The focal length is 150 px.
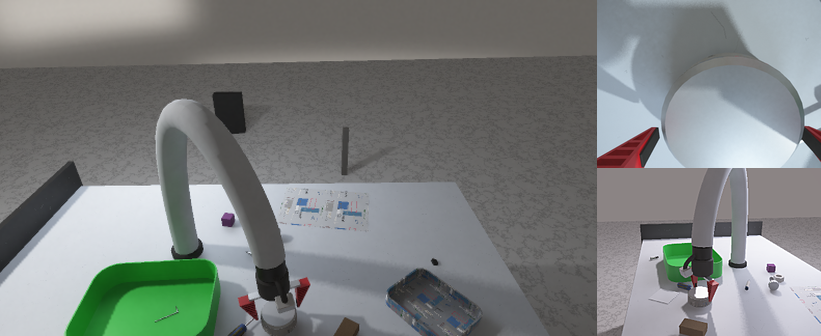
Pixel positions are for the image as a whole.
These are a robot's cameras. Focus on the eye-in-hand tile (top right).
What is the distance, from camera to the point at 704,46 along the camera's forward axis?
11.0cm

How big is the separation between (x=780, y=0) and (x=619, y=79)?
0.424 feet

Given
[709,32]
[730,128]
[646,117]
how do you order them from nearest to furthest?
[730,128], [709,32], [646,117]

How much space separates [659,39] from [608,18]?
39mm

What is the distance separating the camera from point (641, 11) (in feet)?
0.35

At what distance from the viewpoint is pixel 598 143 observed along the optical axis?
0.457 feet

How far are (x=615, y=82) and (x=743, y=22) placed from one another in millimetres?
108

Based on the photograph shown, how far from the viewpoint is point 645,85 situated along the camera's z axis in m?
0.12

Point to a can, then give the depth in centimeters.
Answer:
[732, 115], 8.5 centimeters

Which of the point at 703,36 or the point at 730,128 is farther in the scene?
the point at 703,36

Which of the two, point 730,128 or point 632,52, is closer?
point 730,128

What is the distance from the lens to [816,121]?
0.12 m

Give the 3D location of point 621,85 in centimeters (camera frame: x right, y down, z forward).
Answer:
(-7.0, 0.1, 12.2)

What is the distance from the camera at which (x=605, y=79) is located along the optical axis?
0.399 ft

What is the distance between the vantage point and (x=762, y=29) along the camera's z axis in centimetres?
10.4

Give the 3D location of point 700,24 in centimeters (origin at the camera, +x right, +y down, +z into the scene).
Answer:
(-0.6, -4.1, 10.6)

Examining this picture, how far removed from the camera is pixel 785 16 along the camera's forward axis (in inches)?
3.99

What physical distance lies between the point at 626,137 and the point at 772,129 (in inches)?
4.81
